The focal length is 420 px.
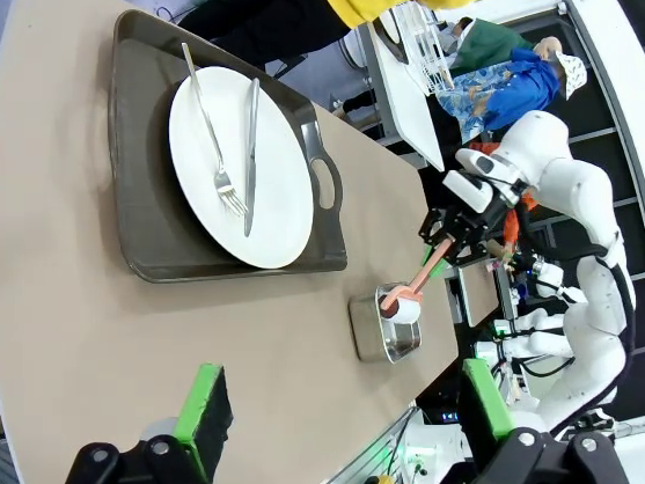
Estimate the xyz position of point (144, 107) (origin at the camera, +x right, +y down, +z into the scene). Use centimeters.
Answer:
(-18.0, -13.7, 38.5)

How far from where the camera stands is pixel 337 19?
1.074 metres

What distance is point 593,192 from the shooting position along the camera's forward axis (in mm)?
545

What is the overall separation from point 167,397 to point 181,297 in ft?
0.316

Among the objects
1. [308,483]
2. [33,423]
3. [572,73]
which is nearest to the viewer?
[33,423]

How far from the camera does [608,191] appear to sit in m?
0.552

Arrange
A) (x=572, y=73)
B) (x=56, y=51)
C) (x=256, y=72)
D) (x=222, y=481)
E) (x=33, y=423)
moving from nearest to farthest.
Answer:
1. (x=33, y=423)
2. (x=56, y=51)
3. (x=222, y=481)
4. (x=256, y=72)
5. (x=572, y=73)

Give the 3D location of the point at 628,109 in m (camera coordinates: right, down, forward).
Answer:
(3.092, -1.386, 3.334)

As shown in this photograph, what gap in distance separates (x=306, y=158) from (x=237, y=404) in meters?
0.388

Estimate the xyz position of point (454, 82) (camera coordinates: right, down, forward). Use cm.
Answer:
(71.7, -87.9, 212.1)

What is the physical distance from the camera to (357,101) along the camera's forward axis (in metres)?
3.436

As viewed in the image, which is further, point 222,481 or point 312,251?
point 312,251

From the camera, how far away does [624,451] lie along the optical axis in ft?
10.035

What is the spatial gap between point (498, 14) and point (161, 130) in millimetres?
4776

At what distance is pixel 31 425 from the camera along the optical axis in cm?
22.3

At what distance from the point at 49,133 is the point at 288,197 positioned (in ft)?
1.070

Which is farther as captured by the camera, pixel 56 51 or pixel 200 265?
pixel 200 265

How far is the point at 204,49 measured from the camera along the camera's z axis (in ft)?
1.503

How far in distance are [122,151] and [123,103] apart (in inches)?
2.02

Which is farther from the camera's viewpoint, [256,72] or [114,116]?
[256,72]

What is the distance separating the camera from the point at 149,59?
402mm

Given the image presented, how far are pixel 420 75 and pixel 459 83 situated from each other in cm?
55.1

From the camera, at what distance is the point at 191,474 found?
3.31 inches
